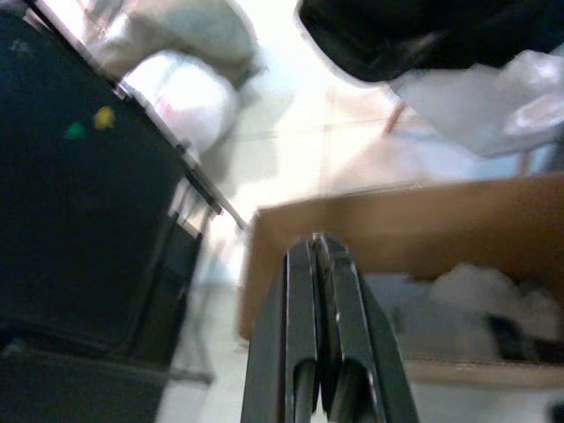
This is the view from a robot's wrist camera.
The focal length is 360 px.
Question: Would you say the spot at (156, 90) sits under 2000 millimeters away from the camera?
Answer: Yes.

Question: Need depth of the spot at (469, 278) from the camera.
Answer: 589 millimeters.

Question: Checking: how far is the spot at (181, 106) from my camera right now?
Answer: 996 millimeters.

Question: Which is further into the scene, the spot at (334, 48) or the spot at (173, 43)?
Answer: The spot at (173, 43).

Question: Please report the distance between the lens and the spot at (139, 69).
Answer: 1001 millimeters.

Question: What depth does the camera see the spot at (189, 284) at?
Answer: 921 millimeters.

